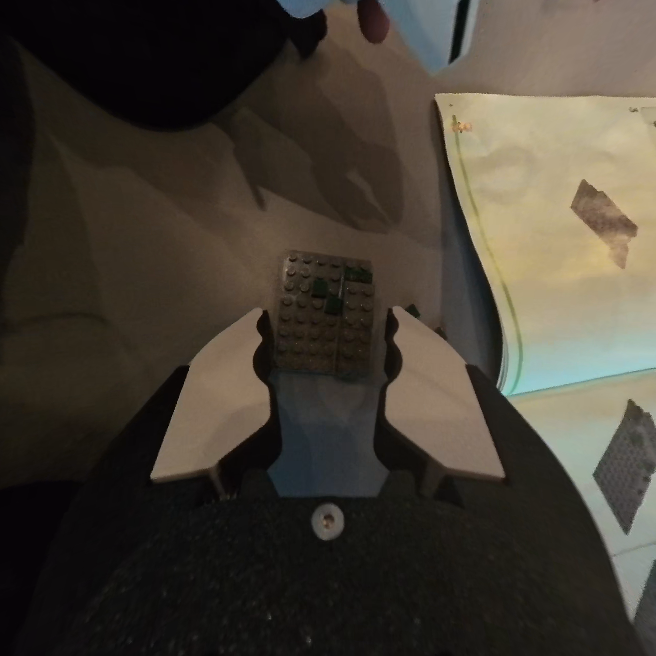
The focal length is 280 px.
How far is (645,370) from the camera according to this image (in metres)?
0.172

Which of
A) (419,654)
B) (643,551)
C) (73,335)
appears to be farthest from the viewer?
(643,551)

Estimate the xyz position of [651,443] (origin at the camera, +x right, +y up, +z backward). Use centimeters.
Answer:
(19.8, -7.1, -16.8)

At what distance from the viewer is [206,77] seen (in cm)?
14.2

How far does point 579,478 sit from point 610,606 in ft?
0.527

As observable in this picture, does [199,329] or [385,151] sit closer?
[199,329]

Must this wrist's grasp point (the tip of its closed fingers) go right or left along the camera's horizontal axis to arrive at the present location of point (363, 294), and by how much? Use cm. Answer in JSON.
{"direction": "right", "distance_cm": 1.9}

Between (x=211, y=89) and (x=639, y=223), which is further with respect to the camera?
(x=639, y=223)

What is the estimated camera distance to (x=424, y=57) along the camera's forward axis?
0.290 ft

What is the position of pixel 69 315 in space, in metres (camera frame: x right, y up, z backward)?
(-0.125, 0.006, -0.133)

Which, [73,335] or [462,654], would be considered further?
[73,335]

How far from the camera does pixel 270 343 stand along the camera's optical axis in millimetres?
145

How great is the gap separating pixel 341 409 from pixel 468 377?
3.07 inches

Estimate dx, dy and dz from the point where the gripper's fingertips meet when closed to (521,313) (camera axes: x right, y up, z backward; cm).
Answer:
(10.1, -0.1, 0.0)

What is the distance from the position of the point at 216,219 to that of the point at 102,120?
0.251 ft

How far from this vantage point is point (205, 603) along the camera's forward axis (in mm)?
41

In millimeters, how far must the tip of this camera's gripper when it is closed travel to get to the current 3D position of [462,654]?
121

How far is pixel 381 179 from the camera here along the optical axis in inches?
6.45

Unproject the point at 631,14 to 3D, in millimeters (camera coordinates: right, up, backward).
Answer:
(226, 233, -205)

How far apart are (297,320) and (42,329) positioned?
0.395ft

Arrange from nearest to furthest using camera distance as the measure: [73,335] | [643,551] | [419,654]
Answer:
[419,654] < [73,335] < [643,551]

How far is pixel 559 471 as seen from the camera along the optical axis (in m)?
0.061

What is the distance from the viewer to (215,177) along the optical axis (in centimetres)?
15.0

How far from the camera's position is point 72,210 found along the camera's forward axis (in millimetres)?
138

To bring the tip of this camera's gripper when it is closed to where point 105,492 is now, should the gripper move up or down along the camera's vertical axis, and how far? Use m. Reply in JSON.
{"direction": "down", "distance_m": 0.043}

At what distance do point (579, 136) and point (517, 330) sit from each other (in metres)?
0.152

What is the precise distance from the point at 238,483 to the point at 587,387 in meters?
0.202
